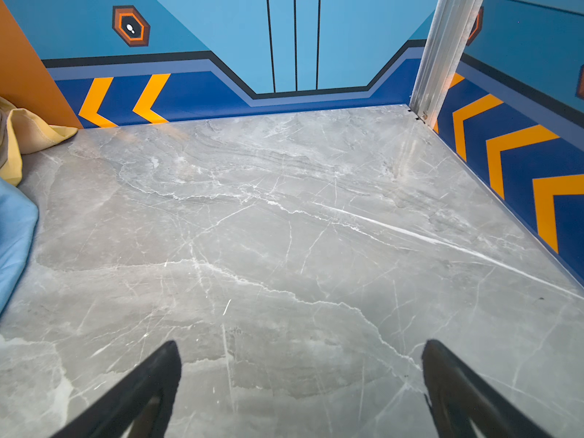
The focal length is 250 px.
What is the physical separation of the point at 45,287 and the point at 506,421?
29.4cm

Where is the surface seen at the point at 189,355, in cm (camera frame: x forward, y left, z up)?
(17.2, 6.9, -8.6)

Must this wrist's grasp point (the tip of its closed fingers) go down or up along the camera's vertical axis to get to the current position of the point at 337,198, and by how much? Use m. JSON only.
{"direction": "up", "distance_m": 0.069}

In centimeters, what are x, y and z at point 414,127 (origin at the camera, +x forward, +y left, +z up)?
(35.6, -18.3, 12.8)

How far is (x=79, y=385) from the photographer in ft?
0.536

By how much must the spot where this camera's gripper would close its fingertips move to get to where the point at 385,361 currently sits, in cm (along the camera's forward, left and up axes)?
(6.8, -6.0, -4.1)

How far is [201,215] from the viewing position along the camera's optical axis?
0.255 m

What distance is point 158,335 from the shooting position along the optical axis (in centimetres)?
18.1

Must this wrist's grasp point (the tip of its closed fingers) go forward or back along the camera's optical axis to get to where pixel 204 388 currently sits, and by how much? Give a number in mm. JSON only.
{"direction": "forward", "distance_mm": 64}

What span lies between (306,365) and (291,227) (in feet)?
0.371

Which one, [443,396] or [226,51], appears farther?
[226,51]

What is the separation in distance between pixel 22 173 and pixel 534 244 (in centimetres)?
54.9

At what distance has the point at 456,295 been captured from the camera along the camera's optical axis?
0.190 m

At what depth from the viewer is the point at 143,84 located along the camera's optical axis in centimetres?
38.6

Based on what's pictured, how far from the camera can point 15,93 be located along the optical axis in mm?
375

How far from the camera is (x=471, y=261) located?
0.209 meters

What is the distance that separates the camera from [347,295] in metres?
0.194

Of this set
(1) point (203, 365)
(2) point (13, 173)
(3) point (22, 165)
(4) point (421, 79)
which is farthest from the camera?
(4) point (421, 79)

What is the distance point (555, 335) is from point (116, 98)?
0.576 m

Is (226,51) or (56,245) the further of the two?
(226,51)

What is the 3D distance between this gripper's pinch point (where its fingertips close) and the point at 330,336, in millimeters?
89

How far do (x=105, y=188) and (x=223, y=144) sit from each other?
0.473ft

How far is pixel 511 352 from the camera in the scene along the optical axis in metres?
0.163

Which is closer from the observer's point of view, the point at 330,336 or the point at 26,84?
the point at 330,336

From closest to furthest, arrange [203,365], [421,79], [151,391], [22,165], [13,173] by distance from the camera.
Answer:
[151,391] → [203,365] → [13,173] → [22,165] → [421,79]

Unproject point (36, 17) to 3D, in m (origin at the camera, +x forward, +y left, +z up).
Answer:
(0.319, 0.327, 0.242)

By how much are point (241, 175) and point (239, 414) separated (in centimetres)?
21.7
